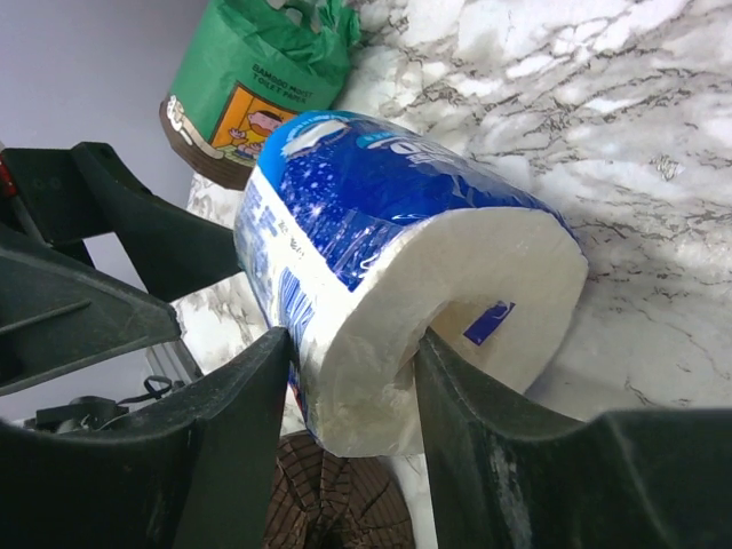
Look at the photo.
the spot at pixel column 713, row 303 z-depth (millimeters):
144
the spot at pixel column 587, row 168 depth from viewpoint (millimeters):
183
estimated depth of the spot at pixel column 157, row 229 (millimeters):
244
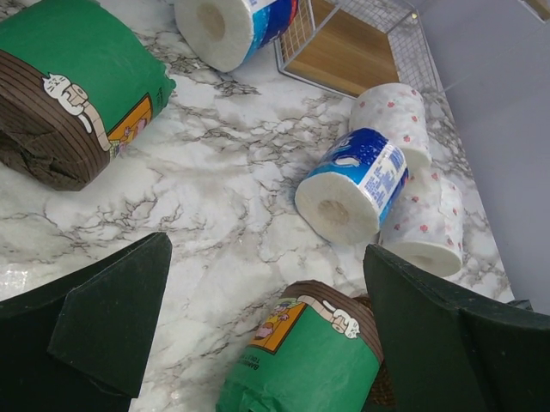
the spot at pixel column 219, row 154 z-depth (millimeters):
397
the spot at pixel column 472, row 79 depth from viewpoint (millimeters):
778
estimated depth of the spot at pixel column 143, row 21 (millimeters):
392
